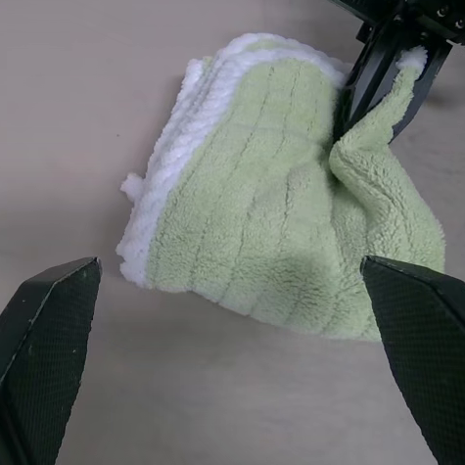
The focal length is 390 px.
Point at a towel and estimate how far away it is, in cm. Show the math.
Pixel: (258, 215)
Opposite edges: (146, 172), (420, 196)
Apparent size = √((420 − 146)² + (196 − 172)²) = 275 px
Actual size ≈ 10.5 cm
Distance = focal length × actual size ÷ apparent size = 390 × 10.5 ÷ 275 = 14.9 cm
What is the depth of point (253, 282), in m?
0.139
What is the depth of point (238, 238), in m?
0.137
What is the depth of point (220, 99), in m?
0.177
